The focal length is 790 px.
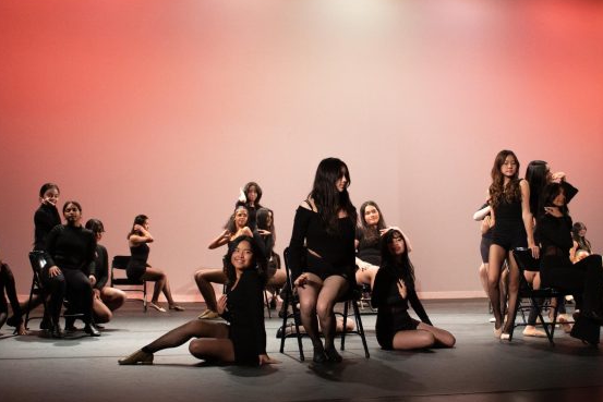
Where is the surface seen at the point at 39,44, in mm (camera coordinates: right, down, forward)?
(-3094, -1857, 9361)

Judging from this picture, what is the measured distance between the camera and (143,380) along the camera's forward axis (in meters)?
4.16

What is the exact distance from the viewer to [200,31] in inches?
385

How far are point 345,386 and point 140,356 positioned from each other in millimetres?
1375

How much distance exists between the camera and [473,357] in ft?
16.3

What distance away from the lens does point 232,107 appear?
9.84 m

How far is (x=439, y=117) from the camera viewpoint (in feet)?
34.1

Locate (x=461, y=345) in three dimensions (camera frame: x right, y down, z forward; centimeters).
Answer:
(112, 102, 553)

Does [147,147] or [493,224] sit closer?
[493,224]

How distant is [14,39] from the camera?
9.31 metres

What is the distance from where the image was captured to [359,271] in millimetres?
6883

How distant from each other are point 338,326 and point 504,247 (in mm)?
1367

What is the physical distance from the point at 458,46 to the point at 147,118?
13.8 ft

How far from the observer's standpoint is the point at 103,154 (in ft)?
31.1

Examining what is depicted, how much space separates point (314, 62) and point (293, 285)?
5.60 m

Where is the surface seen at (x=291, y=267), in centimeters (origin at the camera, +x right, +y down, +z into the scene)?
(-6, 41, 492)

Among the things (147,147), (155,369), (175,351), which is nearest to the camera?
(155,369)

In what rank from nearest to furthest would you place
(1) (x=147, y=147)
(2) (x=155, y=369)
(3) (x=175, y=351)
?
(2) (x=155, y=369), (3) (x=175, y=351), (1) (x=147, y=147)

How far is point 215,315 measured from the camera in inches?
292

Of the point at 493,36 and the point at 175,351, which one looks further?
the point at 493,36

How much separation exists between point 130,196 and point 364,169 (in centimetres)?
294

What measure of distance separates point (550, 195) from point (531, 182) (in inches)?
20.7

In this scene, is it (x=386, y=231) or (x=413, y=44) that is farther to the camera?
(x=413, y=44)
